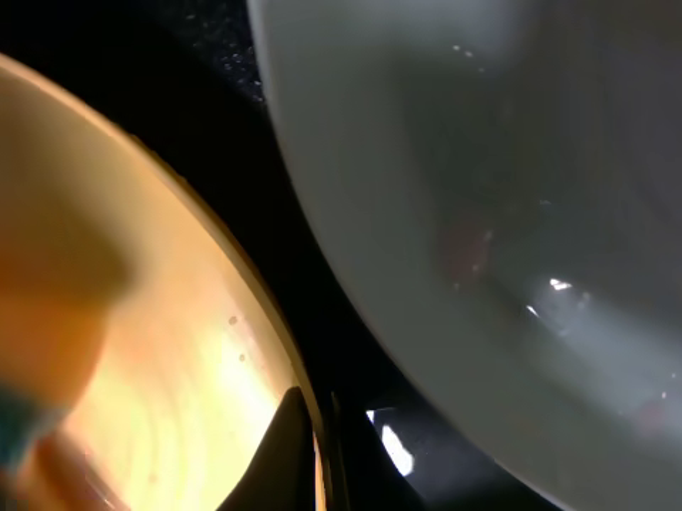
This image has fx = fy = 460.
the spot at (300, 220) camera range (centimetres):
8.9
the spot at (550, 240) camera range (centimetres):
8.5
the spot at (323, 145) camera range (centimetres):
8.4
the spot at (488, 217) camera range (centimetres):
8.5
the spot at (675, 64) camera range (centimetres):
7.5
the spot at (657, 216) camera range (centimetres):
8.2
